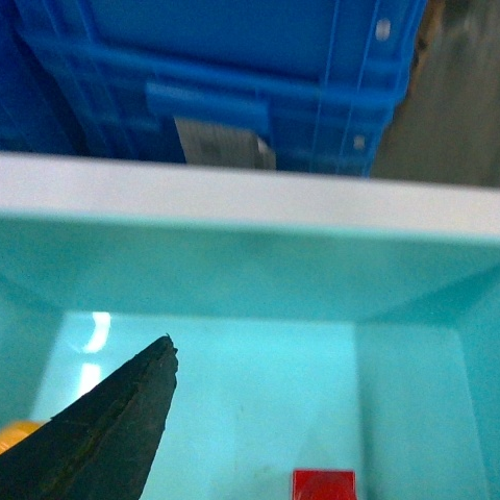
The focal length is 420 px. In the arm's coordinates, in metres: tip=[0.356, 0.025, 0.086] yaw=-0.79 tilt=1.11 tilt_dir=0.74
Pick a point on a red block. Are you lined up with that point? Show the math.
Red block: pixel (320, 483)
Spot straight below the gripper: (304, 457)
Offset right in the picture ≈ 0.006 m
Offset up in the picture ≈ -0.016 m
Picture right, in the arm's axes = (cos(yaw), sin(yaw)) = (cos(-0.79), sin(-0.79)) = (0.704, -0.710)
Picture up, in the arm's axes = (-sin(yaw), cos(yaw)) = (0.710, 0.704)
Move = offset right * picture right + offset up * picture up = 0.006 * (0.704, -0.710) + (-0.016) * (0.710, 0.704) = (-0.007, -0.016) m
Goal = tip + move = (0.356, 0.025) + (-0.007, -0.016) = (0.349, 0.009) m
Distance to move = sqrt((-0.007)^2 + (-0.016)^2) = 0.017 m
Lined up (within 0.02 m)? 0.017 < 0.02, so yes
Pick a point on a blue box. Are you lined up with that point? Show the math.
Blue box: pixel (364, 351)
Spot straight below the gripper: (304, 457)
Offset right in the picture ≈ 0.037 m
Offset up in the picture ≈ 0.065 m
Picture right, in the arm's axes = (cos(yaw), sin(yaw)) = (cos(-0.79), sin(-0.79)) = (0.704, -0.710)
Picture up, in the arm's axes = (-sin(yaw), cos(yaw)) = (0.710, 0.704)
Move = offset right * picture right + offset up * picture up = 0.037 * (0.704, -0.710) + 0.065 * (0.710, 0.704) = (0.072, 0.019) m
Goal = tip + move = (0.356, 0.025) + (0.072, 0.019) = (0.428, 0.044) m
Distance to move = sqrt(0.072^2 + 0.019^2) = 0.074 m
Lined up (within 0.02 m)? 0.074 >= 0.02, so no
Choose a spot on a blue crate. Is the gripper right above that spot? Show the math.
Blue crate: pixel (125, 94)
Spot straight below the gripper: (304, 457)
Offset right in the picture ≈ -0.164 m
Offset up in the picture ≈ 0.276 m
Picture right, in the arm's axes = (cos(yaw), sin(yaw)) = (cos(-0.79), sin(-0.79)) = (0.704, -0.710)
Picture up, in the arm's axes = (-sin(yaw), cos(yaw)) = (0.710, 0.704)
Move = offset right * picture right + offset up * picture up = -0.164 * (0.704, -0.710) + 0.276 * (0.710, 0.704) = (0.081, 0.311) m
Goal = tip + move = (0.356, 0.025) + (0.081, 0.311) = (0.437, 0.336) m
Distance to move = sqrt(0.081^2 + 0.311^2) = 0.321 m
Lined up (within 0.02 m)? 0.321 >= 0.02, so no
